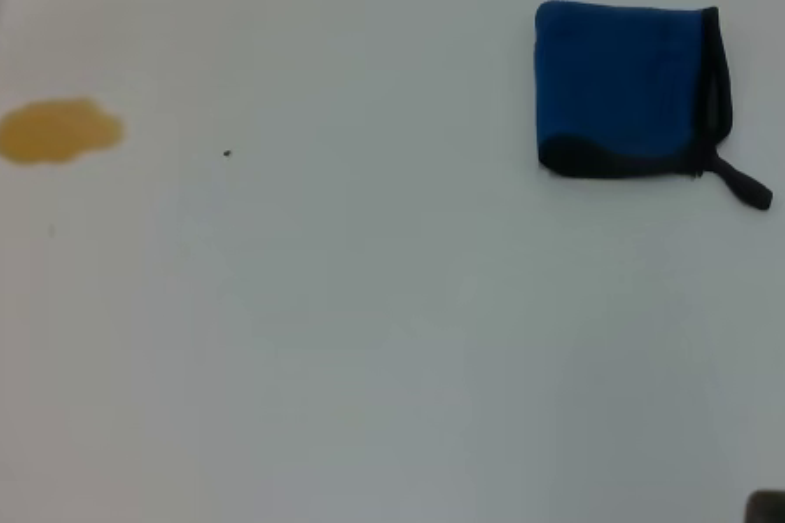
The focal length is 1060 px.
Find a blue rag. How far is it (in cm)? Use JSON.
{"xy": [626, 88], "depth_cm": 59.8}
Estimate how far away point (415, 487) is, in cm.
49.0
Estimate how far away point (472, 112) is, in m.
0.61
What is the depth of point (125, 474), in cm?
49.2
